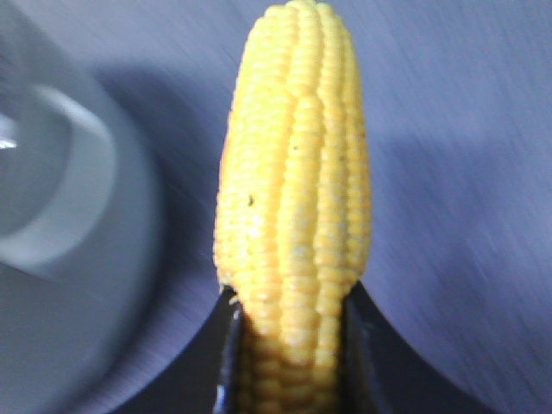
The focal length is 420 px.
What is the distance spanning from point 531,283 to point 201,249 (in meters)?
0.203

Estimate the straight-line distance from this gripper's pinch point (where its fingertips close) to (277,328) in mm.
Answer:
32

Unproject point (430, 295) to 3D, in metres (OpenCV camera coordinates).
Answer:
(0.088, 0.057, 0.247)

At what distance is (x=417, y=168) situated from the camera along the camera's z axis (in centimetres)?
28.2

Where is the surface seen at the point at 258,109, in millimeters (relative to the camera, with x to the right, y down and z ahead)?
(-5, -21, 101)

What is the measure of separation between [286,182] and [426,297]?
187 millimetres

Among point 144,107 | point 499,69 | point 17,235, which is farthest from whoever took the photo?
point 144,107

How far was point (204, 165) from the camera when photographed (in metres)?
0.322

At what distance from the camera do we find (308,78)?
0.338 ft

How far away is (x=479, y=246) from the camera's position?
0.828 feet

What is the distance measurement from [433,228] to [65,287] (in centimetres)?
20.6

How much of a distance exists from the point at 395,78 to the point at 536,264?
0.158 meters

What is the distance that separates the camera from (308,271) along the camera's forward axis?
8.8 centimetres

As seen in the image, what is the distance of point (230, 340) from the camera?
3.30 inches

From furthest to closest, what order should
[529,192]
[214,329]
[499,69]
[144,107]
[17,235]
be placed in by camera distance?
[144,107], [499,69], [529,192], [17,235], [214,329]

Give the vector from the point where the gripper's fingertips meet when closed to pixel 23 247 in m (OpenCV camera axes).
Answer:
(-0.105, -0.012, 0.056)

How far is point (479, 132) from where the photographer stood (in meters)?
0.282

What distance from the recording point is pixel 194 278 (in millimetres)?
285

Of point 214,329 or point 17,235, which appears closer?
point 214,329

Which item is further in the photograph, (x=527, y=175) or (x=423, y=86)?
(x=423, y=86)

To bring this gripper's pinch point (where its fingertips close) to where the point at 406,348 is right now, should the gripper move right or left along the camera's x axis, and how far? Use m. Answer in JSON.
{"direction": "right", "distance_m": 0.022}

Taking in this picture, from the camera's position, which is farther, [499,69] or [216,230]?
[499,69]

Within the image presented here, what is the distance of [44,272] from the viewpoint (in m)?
0.182

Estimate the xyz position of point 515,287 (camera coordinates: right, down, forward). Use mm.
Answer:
(132, 50, 239)

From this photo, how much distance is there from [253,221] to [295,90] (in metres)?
0.034

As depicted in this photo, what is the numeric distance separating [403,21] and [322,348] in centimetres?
31.6

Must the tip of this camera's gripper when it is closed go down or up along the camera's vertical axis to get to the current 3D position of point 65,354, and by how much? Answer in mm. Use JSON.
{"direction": "down", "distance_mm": 48}
